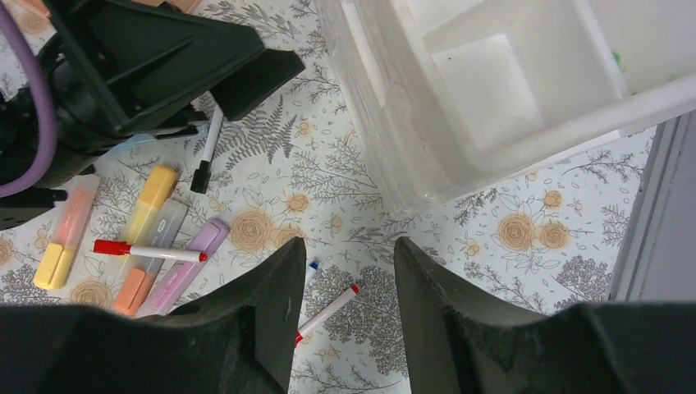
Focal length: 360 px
> A scan reads the image's pixels row by row starting from the bottom. Which does it reach first, the yellow cap @ x=162, y=176 or the pink highlighter @ x=206, y=242?
the pink highlighter
> When a scanner sweeps this picture from top to bottom, does it reach the pink highlighter @ x=206, y=242 later than the yellow cap @ x=162, y=176?
yes
> On which side should I place a label so it stays clear of the pink highlighter @ x=206, y=242, right or left?
right
> If this photo were mirrored horizontally, on which side of the pink highlighter @ x=206, y=242 would the gripper appear, left or right?
left
> Is the yellow cap @ x=162, y=176 closer to the image's right edge than to its left edge?
no
